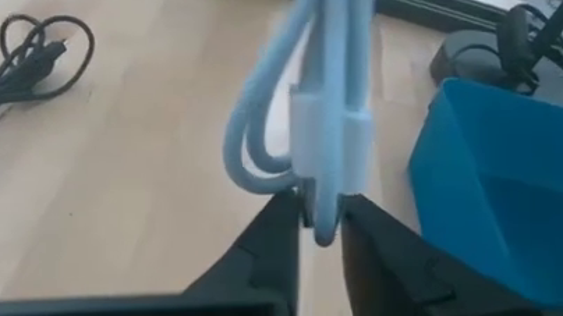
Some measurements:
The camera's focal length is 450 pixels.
**Quick sanity check: point (70, 123) more than 40 centimeters out from the camera? Answer yes or no.**
No.

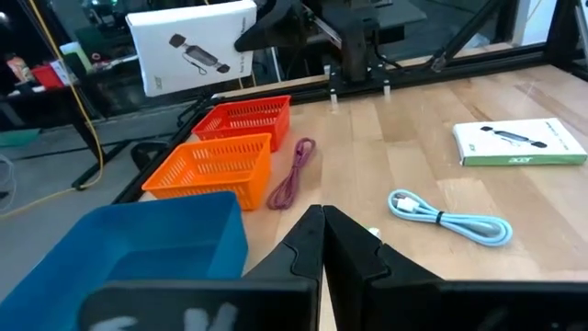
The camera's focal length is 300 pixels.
**Quick sanity check: point (135, 131) more than 200 centimeters out from the camera? Answer yes or no.**
Yes.

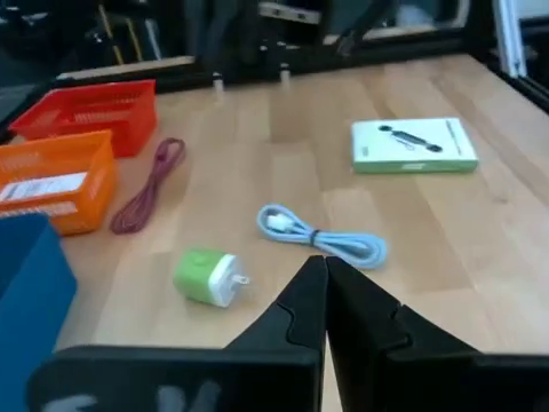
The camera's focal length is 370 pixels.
**Quick sanity check: point (69, 331) more than 10 centimeters out from the camera? Answer yes or no.**
Yes.

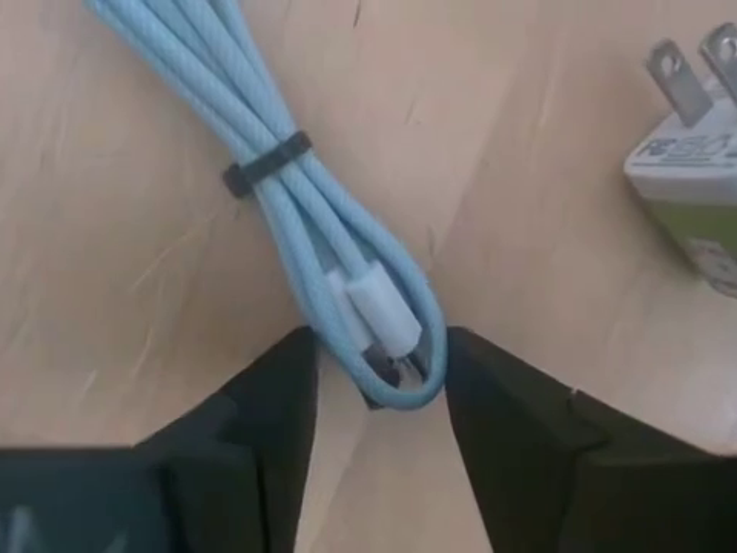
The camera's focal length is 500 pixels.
**Quick sanity check: point (71, 307) more than 20 centimeters out from the camera? Answer yes or no.**
No.

